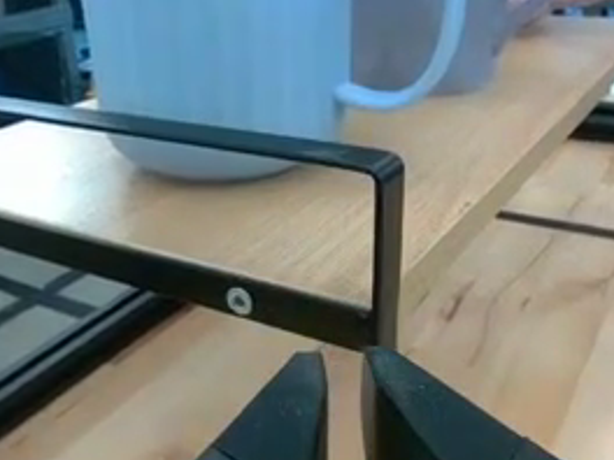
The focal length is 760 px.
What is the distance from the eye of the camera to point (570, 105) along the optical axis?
30.8 centimetres

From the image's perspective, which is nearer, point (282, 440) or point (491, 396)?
point (282, 440)

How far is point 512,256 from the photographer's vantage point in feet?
1.689

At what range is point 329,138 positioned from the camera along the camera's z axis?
0.804 ft

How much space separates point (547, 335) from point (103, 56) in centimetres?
29.9

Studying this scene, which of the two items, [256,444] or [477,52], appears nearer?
[256,444]

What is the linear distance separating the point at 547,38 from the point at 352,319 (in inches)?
12.28

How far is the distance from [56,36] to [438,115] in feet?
11.697

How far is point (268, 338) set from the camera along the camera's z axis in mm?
429

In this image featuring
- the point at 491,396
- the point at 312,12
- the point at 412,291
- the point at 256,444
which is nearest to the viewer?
the point at 256,444

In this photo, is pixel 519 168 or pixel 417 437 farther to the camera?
pixel 519 168

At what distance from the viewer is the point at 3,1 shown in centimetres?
359.1

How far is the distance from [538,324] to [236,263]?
0.963ft

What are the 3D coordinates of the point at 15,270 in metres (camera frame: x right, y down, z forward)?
(-1.001, 0.140, 2.521)

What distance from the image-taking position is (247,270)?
185 millimetres

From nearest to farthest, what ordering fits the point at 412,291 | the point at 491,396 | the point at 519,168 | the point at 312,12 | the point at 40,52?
the point at 412,291 → the point at 312,12 → the point at 519,168 → the point at 491,396 → the point at 40,52

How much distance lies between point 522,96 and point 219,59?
156 millimetres

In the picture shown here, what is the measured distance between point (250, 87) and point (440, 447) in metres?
0.161

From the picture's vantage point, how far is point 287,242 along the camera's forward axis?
198 millimetres

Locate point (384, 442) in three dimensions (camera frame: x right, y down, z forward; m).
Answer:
(0.009, 0.025, 0.087)

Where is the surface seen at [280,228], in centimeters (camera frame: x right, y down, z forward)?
(-0.8, 0.0, 20.5)

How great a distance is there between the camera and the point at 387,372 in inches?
3.78

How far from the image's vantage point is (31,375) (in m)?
0.384
